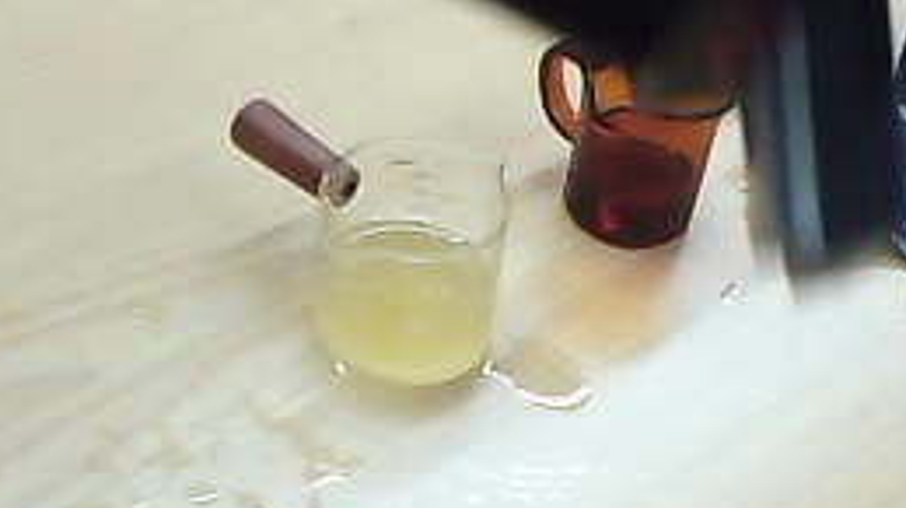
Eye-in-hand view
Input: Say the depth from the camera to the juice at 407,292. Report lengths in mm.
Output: 510 millimeters
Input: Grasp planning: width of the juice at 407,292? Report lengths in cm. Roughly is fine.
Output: 6 centimeters
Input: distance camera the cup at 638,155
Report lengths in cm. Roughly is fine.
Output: 56 centimeters
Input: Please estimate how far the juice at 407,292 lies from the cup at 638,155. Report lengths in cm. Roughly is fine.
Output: 10 centimeters
